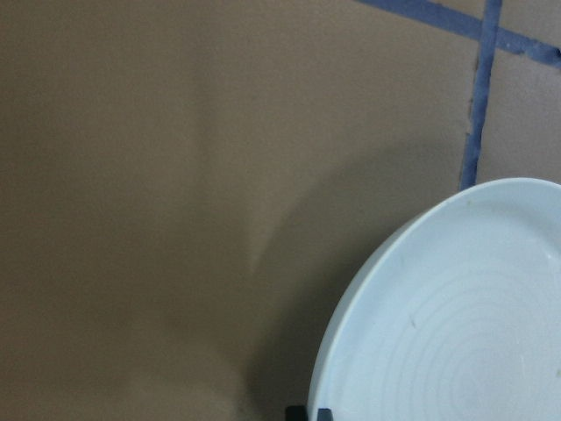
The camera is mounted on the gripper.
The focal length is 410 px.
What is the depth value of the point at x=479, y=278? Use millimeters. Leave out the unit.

185

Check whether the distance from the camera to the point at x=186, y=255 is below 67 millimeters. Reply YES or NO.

NO.

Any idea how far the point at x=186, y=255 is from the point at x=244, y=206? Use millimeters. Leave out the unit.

29

